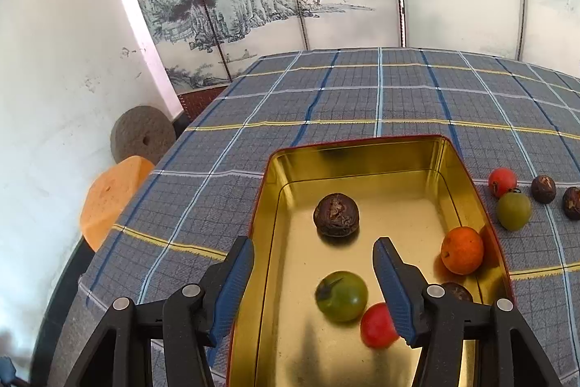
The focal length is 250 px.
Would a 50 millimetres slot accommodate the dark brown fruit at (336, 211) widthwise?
yes

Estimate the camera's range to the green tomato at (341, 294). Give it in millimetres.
150 millimetres

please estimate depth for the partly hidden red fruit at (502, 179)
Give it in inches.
7.7 inches

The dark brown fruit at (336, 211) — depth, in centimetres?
20.6 centimetres

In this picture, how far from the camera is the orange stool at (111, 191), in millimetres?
617 millimetres

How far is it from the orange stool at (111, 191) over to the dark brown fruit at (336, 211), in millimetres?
779 millimetres

